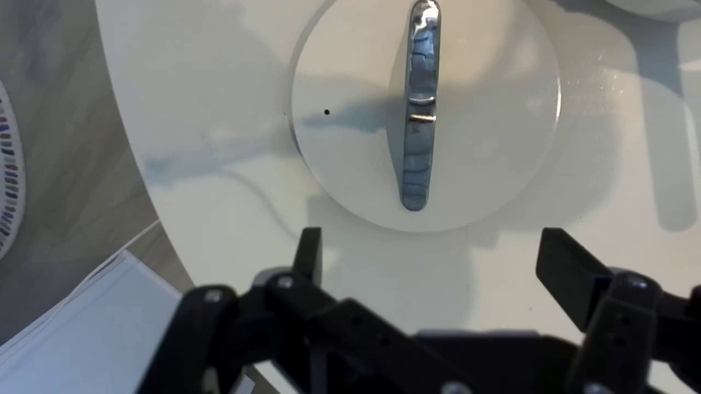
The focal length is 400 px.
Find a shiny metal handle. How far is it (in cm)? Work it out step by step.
Location: (424, 17)
Endpoints: (405, 104), (435, 106)
Apparent span = sqrt((435 - 405)**2 + (106 - 104)**2) = 30 px
True span ~ 2.2 cm
Depth = focal length * true span / apparent span = 400 * 2.2 / 30 = 29.3 cm
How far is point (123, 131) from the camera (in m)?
1.190
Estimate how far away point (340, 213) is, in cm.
37.3
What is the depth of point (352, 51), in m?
0.312
